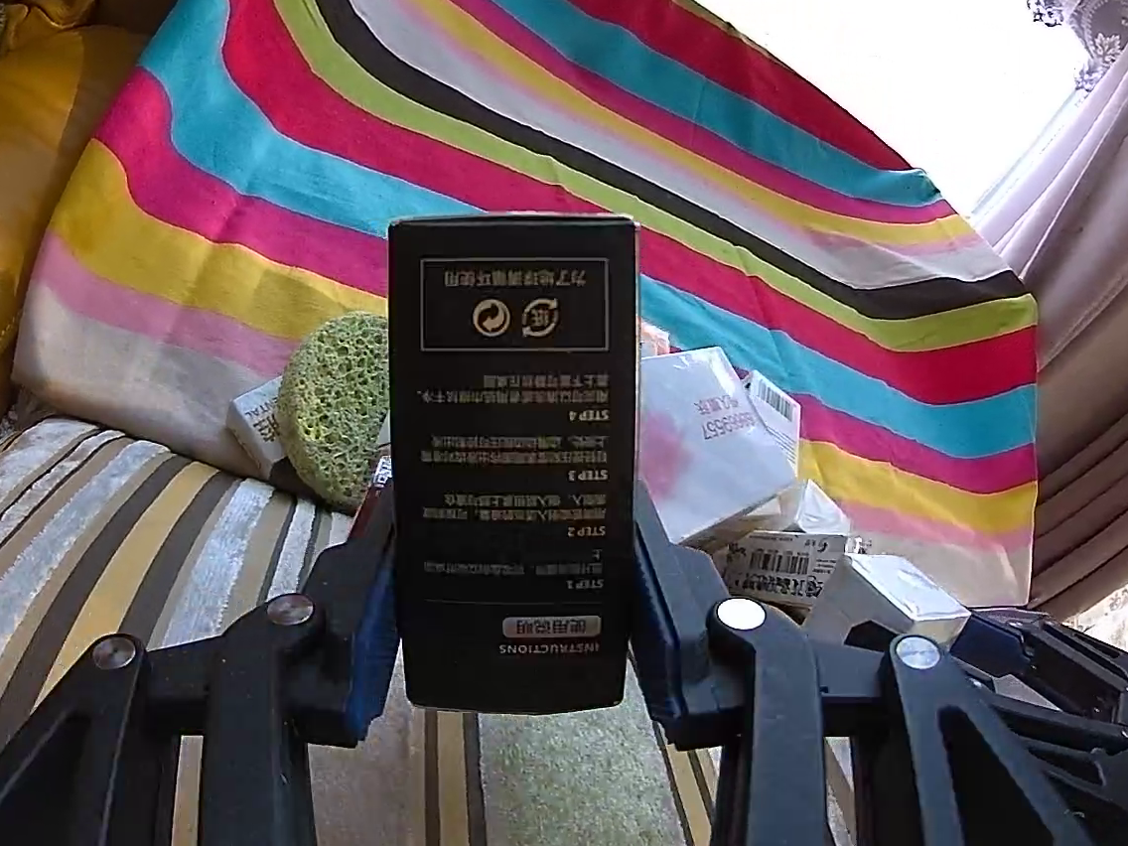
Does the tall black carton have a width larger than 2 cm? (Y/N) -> Y
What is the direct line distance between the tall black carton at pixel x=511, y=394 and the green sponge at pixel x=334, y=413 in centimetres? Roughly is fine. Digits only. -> 13
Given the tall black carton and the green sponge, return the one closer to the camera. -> tall black carton
